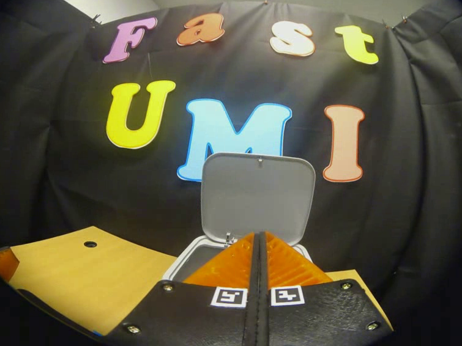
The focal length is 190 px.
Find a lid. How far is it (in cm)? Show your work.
Location: (257, 186)
Endpoints: (200, 196), (312, 201)
Size in pixels = sqrt((312 - 200)^2 + (201 - 196)^2) = 112 px
Actual size ≈ 19.2 cm
Distance from the camera = focal length * actual size / size in pixels = 190 * 19.2 / 112 = 32.6 cm
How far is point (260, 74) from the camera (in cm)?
64.7
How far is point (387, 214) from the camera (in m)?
0.605
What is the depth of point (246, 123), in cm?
61.3
